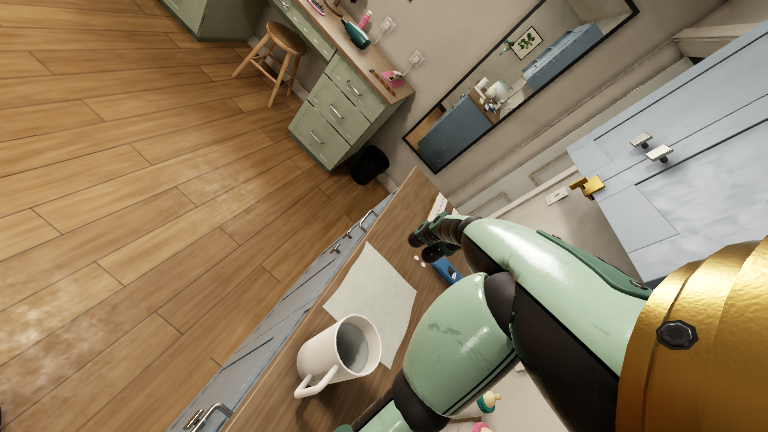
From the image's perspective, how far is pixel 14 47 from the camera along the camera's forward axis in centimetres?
126.0

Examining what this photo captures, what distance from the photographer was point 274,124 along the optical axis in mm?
2111

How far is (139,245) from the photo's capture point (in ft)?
3.877

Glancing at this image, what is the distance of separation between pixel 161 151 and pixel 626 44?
2.622 m

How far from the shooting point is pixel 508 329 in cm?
7.0

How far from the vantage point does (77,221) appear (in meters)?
1.092

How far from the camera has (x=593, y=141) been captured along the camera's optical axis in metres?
0.886

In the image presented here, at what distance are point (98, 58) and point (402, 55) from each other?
1759mm

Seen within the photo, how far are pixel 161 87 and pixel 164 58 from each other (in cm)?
27.5

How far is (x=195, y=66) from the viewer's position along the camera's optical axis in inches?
74.76

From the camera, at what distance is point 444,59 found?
1.998 meters

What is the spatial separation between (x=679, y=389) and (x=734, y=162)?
0.726 metres

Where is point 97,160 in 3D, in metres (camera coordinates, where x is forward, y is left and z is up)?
(1.242, 1.246, 0.241)

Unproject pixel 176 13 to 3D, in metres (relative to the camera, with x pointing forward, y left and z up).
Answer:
(1.925, 1.399, 1.365)

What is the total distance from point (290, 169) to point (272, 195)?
0.295 meters

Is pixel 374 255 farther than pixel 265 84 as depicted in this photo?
No

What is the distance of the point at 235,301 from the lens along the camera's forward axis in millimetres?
1310

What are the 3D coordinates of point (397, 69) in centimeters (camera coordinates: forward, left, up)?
(213.4, -10.1, 109.5)

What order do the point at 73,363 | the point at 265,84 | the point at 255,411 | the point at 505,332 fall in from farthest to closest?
the point at 265,84
the point at 73,363
the point at 255,411
the point at 505,332

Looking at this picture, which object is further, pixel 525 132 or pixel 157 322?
pixel 525 132

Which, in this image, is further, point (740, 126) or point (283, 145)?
point (283, 145)

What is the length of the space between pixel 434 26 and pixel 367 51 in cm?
48.5

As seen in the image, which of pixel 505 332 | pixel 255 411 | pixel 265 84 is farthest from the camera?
pixel 265 84
